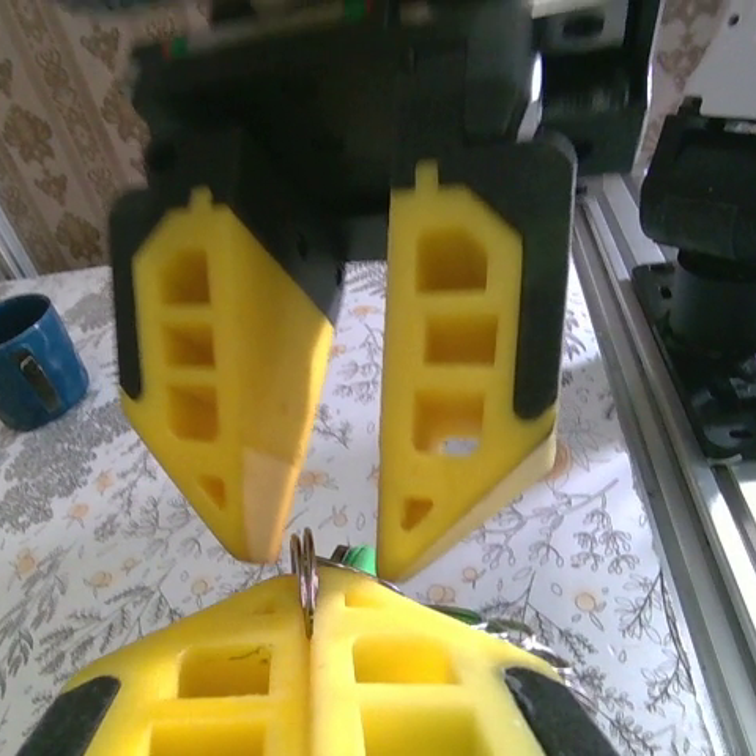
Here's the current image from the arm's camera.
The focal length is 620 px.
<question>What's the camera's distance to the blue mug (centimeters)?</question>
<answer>46.5</answer>
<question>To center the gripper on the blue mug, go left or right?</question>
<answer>left</answer>
